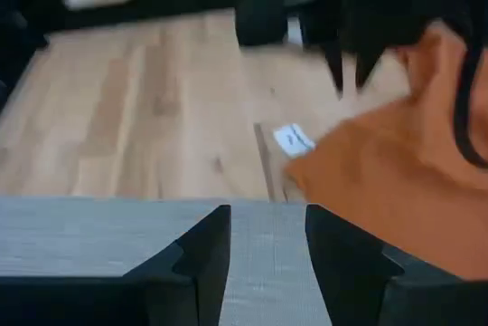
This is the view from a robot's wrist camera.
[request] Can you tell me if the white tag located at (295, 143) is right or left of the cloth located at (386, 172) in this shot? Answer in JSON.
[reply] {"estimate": "left"}
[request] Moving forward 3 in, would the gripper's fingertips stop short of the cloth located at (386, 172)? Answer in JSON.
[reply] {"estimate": true}
